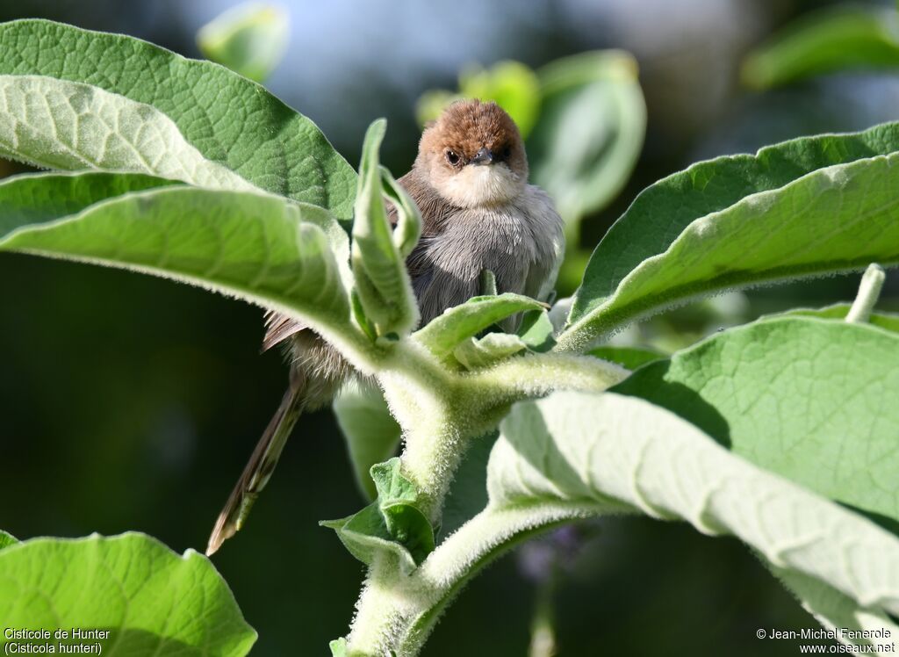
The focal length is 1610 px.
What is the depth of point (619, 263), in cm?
22.8
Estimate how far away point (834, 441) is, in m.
0.19
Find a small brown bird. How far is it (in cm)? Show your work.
Position in the image: (440, 262)
Opposite edges: (206, 550), (522, 143)
Apparent size = √((522 - 206)² + (550 - 143)²) = 515 px
Physical size ≈ 10.5 cm
Distance from the camera = focal length · physical size / apparent size = 1610 · 10.5 / 515 = 32.8 cm
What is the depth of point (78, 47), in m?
0.23
